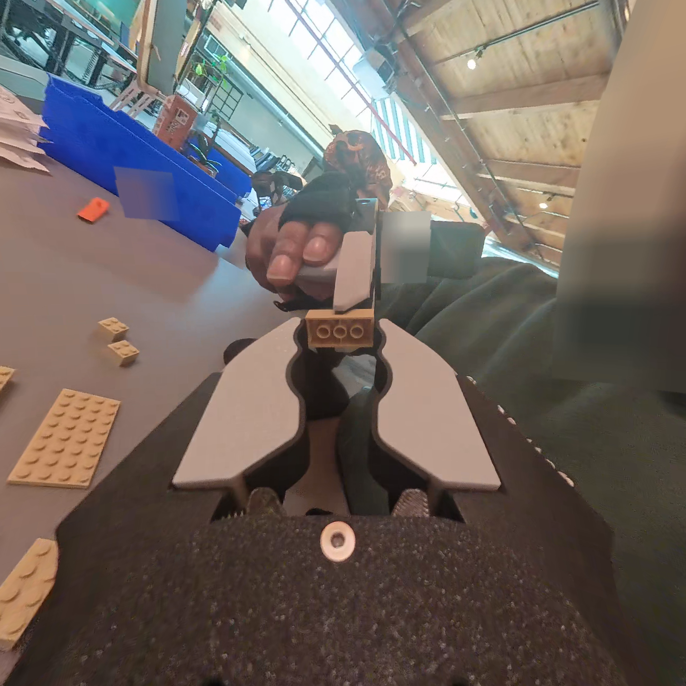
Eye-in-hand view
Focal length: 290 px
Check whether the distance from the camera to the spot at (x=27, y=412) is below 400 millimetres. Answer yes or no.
yes
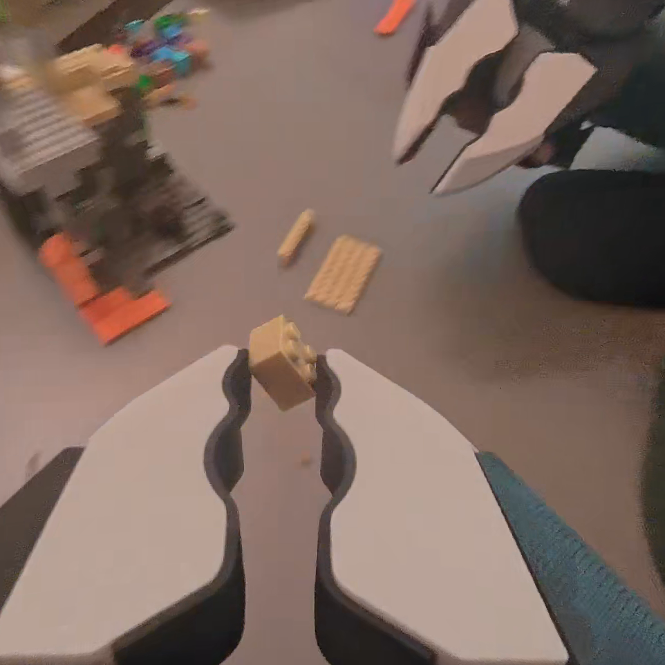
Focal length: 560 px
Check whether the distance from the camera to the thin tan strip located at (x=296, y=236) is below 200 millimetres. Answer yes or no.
no
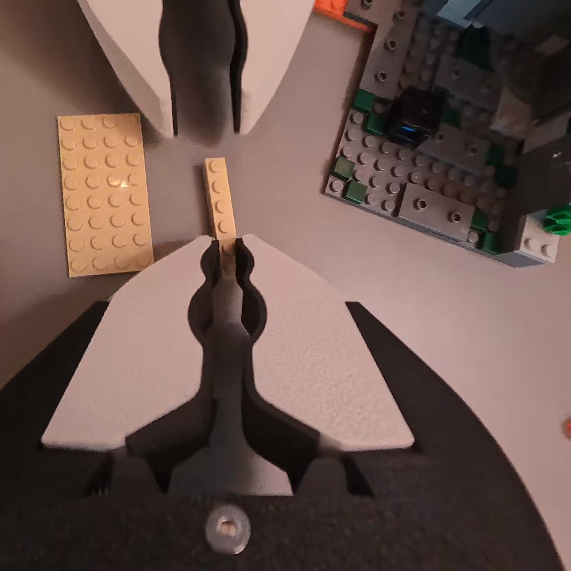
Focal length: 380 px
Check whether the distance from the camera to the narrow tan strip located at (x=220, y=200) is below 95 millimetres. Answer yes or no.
no
